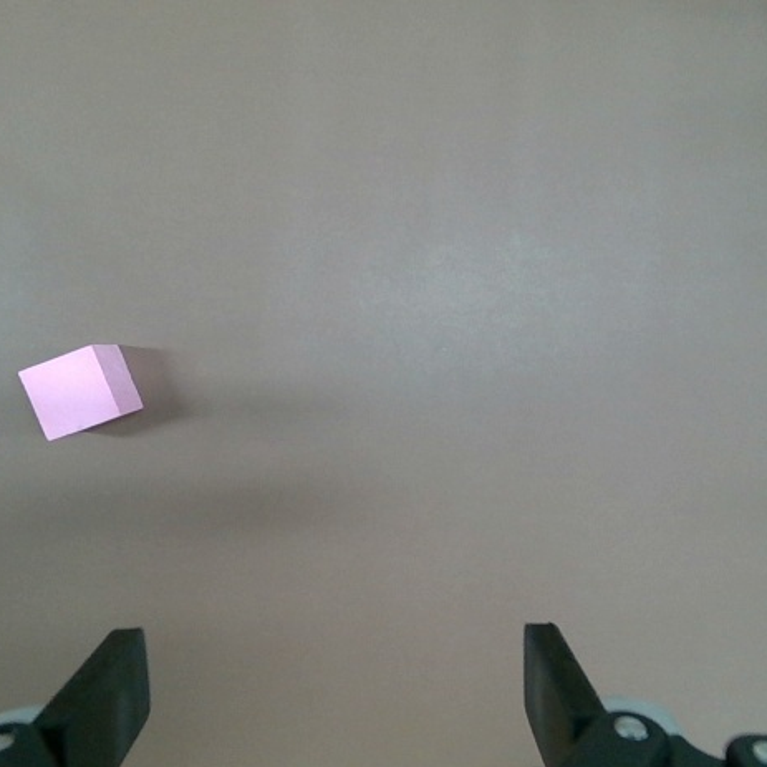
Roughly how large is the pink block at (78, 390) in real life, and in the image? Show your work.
True span: about 7.6 cm
Opposite edges: (34, 407), (129, 372)
Apparent span = sqrt((129 - 34)^2 + (407 - 372)^2) = 101 px
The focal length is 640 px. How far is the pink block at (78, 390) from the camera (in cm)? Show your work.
Distance = focal length * true span / apparent span = 640 * 7.6 / 101 = 48.2 cm
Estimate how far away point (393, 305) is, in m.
0.558
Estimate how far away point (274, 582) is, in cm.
57.8
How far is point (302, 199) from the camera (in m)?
0.547
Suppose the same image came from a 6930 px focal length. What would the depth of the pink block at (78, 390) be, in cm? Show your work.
Distance = focal length * true span / apparent span = 6930 * 7.6 / 101 = 521.5 cm
